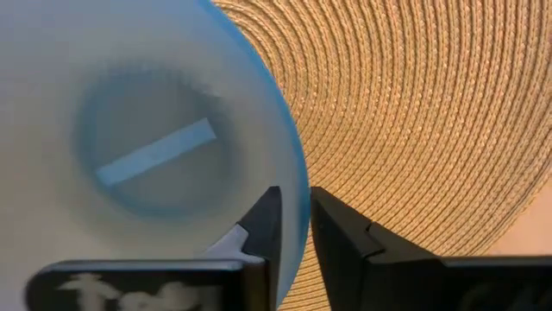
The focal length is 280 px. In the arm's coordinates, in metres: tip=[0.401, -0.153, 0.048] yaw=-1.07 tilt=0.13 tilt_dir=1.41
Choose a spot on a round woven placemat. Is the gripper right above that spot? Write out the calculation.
Round woven placemat: pixel (412, 78)
Where the gripper would land: (303, 162)
Gap right in the image ≈ 0.054 m
Gap up in the image ≈ 0.047 m
Image right, in the arm's axes = (cos(yaw), sin(yaw)) = (cos(-1.07), sin(-1.07)) = (0.480, -0.877)
Image up, in the arm's axes = (-sin(yaw), cos(yaw)) = (0.877, 0.480)
Move = gap right × image right + gap up × image up = 0.054 × (0.480, -0.877) + 0.047 × (0.877, 0.480) = (0.067, -0.025) m
Goal = tip + move = (0.401, -0.153) + (0.067, -0.025) = (0.468, -0.178) m
Length of the move = √(0.067² + (-0.025)²) = 0.072 m
Lined up (within 0.02 m)? 0.072 ≥ 0.02, so no
